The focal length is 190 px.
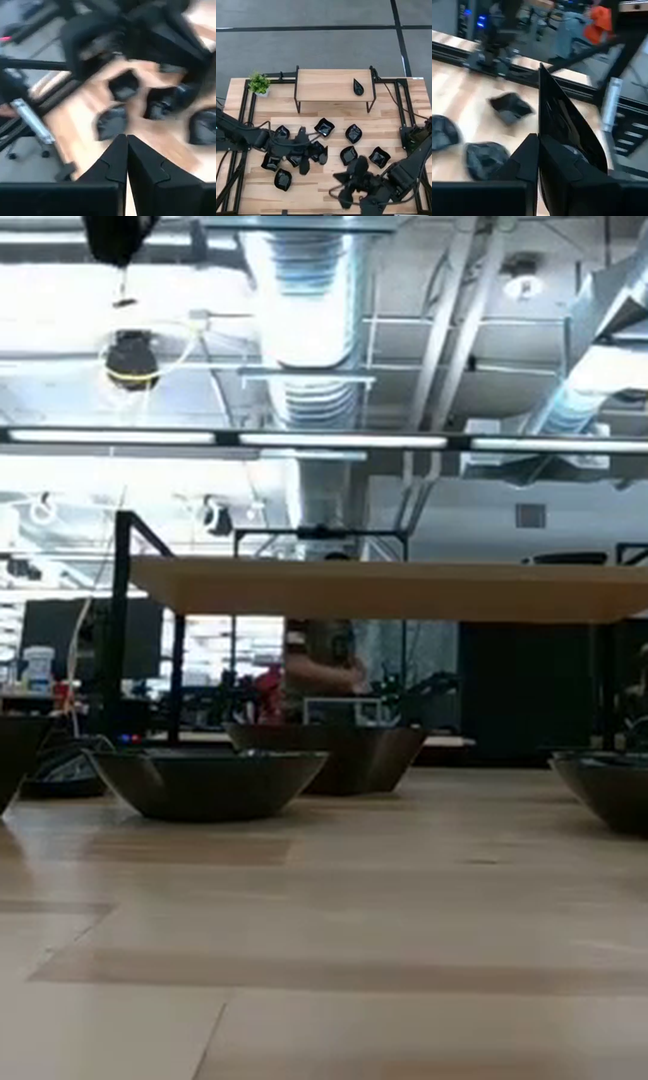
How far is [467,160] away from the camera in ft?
1.091

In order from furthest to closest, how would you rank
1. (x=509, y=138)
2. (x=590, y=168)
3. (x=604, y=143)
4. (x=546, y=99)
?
(x=604, y=143)
(x=509, y=138)
(x=546, y=99)
(x=590, y=168)

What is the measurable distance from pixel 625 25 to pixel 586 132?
0.141 metres

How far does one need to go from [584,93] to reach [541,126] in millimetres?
542

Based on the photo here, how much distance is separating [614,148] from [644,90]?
2.743m

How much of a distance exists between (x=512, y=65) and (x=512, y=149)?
307 mm

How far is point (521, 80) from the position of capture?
1.941 feet

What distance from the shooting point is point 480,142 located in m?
0.364

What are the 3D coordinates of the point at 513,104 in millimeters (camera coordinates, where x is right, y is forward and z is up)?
(-66, 482, 8)

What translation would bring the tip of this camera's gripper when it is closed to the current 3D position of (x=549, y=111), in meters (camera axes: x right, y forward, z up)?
(0.006, 0.002, 0.018)

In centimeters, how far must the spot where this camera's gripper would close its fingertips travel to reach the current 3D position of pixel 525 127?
36.1

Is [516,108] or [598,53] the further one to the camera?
[598,53]

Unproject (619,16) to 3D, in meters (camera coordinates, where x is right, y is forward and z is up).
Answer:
(0.080, 0.204, 0.092)

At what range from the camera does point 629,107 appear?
646 millimetres

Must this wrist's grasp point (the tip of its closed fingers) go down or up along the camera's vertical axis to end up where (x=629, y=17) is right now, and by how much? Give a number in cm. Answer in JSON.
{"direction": "up", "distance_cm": 11.0}

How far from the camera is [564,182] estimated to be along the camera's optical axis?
0.063 m

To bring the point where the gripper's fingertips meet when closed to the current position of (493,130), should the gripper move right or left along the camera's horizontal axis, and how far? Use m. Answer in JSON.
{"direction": "left", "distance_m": 0.105}

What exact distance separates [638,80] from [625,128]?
9.006ft

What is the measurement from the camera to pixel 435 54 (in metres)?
0.564

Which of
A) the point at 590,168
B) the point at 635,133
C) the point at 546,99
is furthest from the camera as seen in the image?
the point at 635,133

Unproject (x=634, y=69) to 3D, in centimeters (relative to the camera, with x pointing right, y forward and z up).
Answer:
(147.6, 320.2, 59.8)

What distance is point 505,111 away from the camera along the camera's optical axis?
45.8cm

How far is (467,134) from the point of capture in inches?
15.73

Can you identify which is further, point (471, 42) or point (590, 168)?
point (471, 42)

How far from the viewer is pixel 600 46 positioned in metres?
0.517

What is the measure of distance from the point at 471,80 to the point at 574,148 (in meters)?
0.486

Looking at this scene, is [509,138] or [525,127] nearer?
[509,138]
